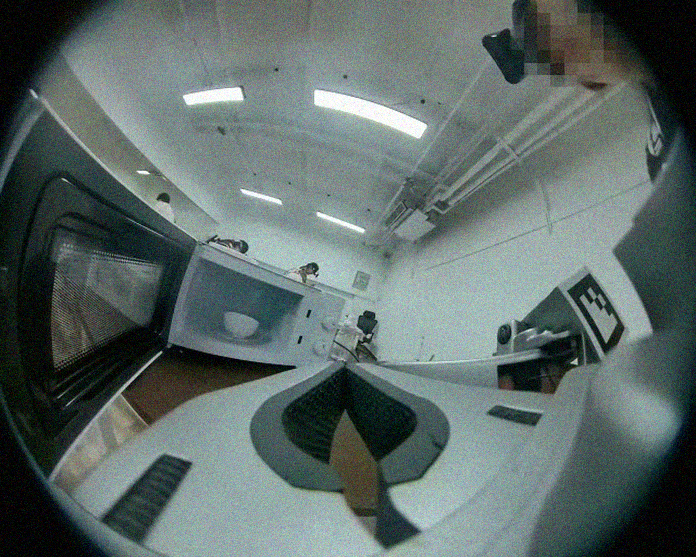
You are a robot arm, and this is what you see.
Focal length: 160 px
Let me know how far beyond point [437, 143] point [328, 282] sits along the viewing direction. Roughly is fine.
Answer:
The depth of point [328, 282] exceeds that of point [437, 143] by 2.8 meters.
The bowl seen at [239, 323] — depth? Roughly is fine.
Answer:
The bowl seen at [239, 323] is at a depth of 0.4 meters.
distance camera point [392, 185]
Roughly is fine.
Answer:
In this image, the depth of point [392, 185] is roughly 2.8 meters.
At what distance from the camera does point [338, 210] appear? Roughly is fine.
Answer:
Along the camera's viewing axis, point [338, 210] is 4.1 meters out.
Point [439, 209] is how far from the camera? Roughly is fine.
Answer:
The distance between the camera and point [439, 209] comes out to 2.2 meters.
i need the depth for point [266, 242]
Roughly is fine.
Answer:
Measured from the camera, point [266, 242] is 4.4 meters away.
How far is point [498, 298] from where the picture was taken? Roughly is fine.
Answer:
The distance between the lens and point [498, 298] is 1.4 meters.
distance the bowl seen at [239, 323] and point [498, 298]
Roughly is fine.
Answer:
In the real scene, the bowl seen at [239, 323] and point [498, 298] are separated by 2.1 meters, point to point.
